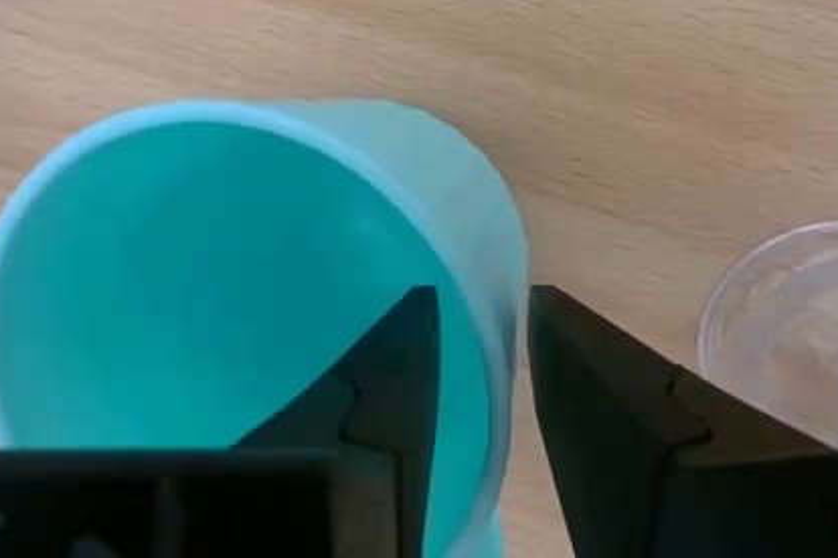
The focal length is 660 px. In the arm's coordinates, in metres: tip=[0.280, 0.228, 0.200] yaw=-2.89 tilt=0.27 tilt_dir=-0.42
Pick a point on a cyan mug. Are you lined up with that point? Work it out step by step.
Cyan mug: pixel (158, 352)
Spot straight below the gripper: (526, 220)
Offset right in the picture ≈ -0.071 m
Offset up in the picture ≈ -0.018 m
Picture right, in the arm's axes = (cos(yaw), sin(yaw)) = (cos(-2.89), sin(-2.89)) = (-0.969, -0.249)
Picture up, in the arm's axes = (-sin(yaw), cos(yaw)) = (0.249, -0.969)
Move = offset right · picture right + offset up · picture up = -0.071 · (-0.969, -0.249) + (-0.018) · (0.249, -0.969) = (0.064, 0.035) m
Goal = tip + move = (0.280, 0.228) + (0.064, 0.035) = (0.344, 0.263) m
Distance to move = √(0.064² + 0.035²) = 0.073 m
Lined up (within 0.02 m)? 0.073 ≥ 0.02, so no
